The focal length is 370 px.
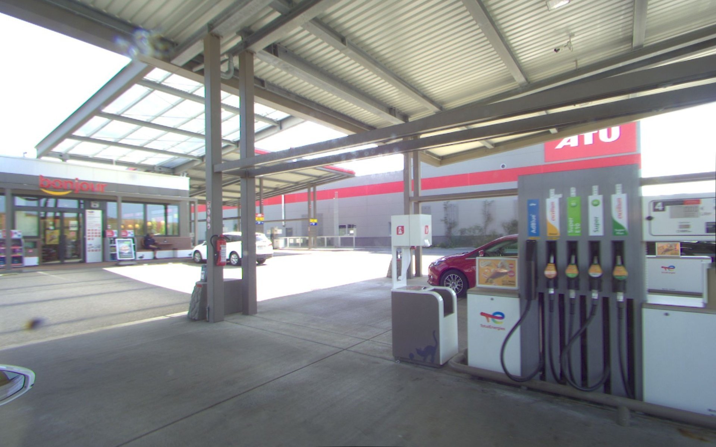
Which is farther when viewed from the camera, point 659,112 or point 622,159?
point 622,159

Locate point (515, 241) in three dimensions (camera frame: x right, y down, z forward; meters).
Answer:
(1.51, 0.11, 3.53)

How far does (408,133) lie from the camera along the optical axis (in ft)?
13.0

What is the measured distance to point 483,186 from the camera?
99.0ft

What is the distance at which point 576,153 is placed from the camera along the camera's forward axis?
2628cm

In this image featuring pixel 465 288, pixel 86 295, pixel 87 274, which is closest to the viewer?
pixel 465 288

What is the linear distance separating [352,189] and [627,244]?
116 feet

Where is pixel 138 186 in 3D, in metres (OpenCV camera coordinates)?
(-11.24, -2.16, 18.69)

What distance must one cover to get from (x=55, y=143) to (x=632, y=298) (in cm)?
1843

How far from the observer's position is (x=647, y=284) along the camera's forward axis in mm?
2980

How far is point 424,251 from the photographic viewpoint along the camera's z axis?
13.9ft

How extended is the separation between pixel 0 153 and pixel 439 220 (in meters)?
27.9

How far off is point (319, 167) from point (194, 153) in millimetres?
15046

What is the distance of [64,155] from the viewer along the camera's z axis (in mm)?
16361

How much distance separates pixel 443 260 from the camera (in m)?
8.78

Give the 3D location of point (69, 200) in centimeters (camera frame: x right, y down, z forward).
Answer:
(-1527, -151, 1934)

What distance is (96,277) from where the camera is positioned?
12121mm

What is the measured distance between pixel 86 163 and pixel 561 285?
20.2m

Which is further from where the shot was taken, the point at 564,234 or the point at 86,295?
the point at 86,295

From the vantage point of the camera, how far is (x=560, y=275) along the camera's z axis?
10.6ft

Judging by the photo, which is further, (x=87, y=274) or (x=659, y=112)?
(x=87, y=274)

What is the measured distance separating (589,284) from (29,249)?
19.3 m

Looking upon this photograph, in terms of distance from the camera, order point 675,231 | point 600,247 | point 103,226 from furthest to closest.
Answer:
1. point 103,226
2. point 600,247
3. point 675,231
